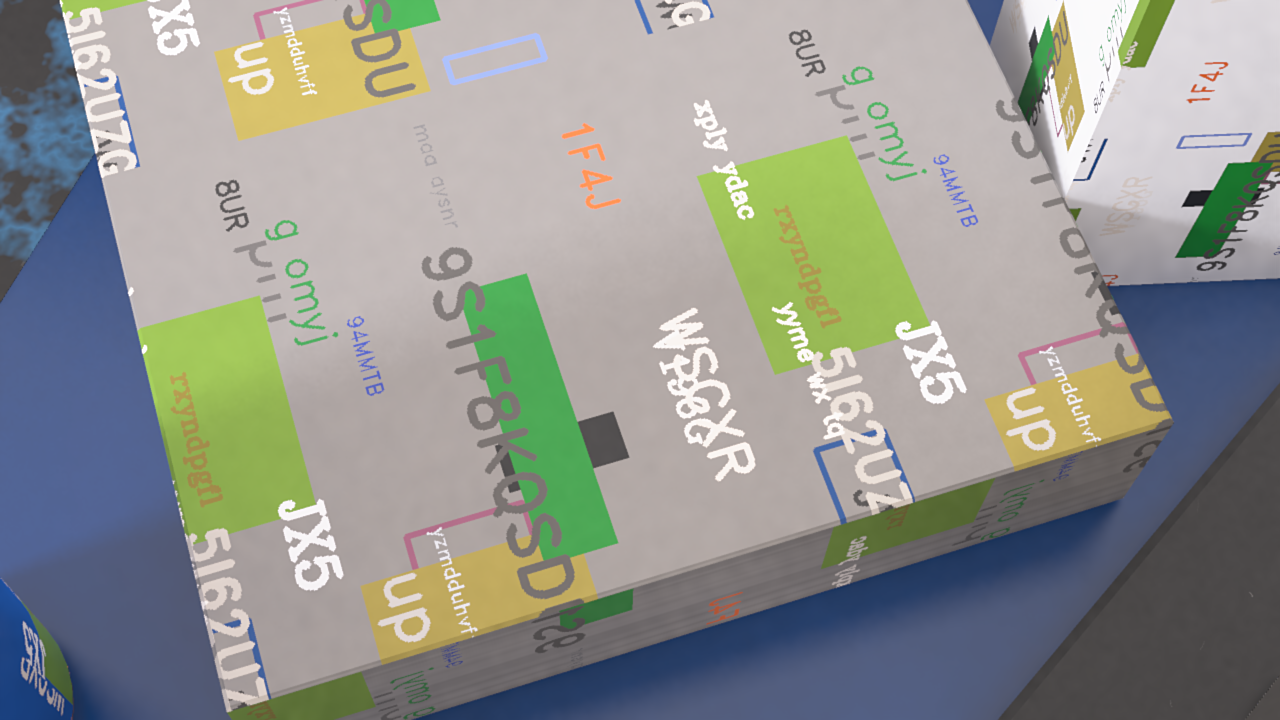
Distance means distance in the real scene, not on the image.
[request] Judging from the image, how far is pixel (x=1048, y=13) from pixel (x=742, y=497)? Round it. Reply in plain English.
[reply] Around 12 centimetres.
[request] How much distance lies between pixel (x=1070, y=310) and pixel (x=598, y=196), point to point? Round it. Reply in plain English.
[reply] Close to 10 centimetres.
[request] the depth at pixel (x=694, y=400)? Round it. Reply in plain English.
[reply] Estimated at 36 centimetres.
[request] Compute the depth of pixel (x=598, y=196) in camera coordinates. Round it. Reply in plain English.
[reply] Estimated at 38 centimetres.
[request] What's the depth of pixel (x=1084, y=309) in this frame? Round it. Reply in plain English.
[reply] Close to 37 centimetres.
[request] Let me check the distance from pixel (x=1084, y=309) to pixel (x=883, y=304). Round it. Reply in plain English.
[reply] Estimated: 4 centimetres.
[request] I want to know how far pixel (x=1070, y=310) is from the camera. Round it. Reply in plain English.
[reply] 37 centimetres or so.
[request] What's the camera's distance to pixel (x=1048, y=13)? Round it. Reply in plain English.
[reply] Somewhere near 39 centimetres.
